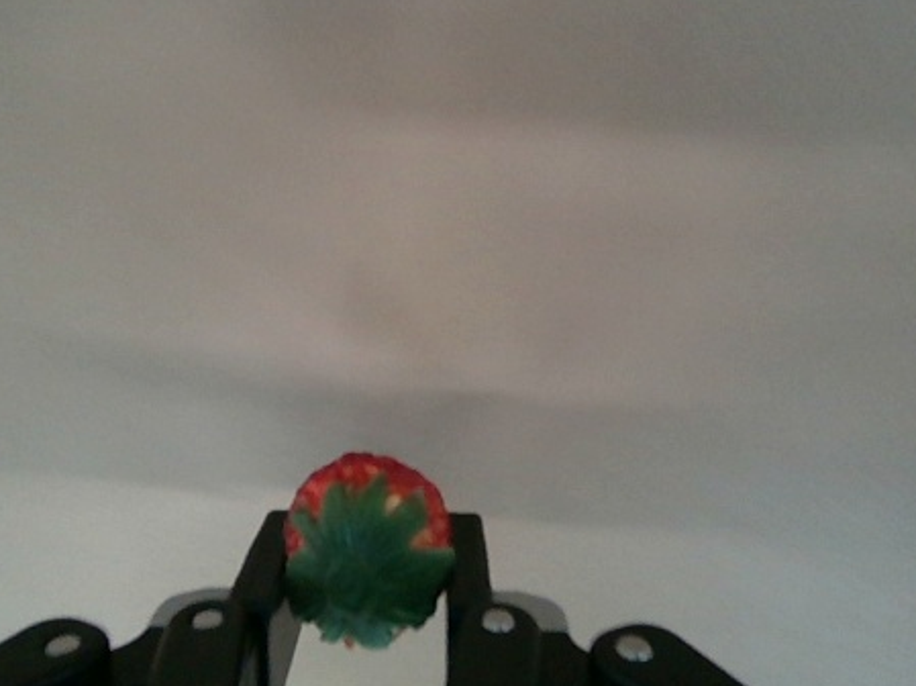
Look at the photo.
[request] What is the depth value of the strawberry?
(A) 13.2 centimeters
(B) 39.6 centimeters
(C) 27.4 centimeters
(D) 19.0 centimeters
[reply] A
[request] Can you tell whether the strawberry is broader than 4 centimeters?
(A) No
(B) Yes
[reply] A
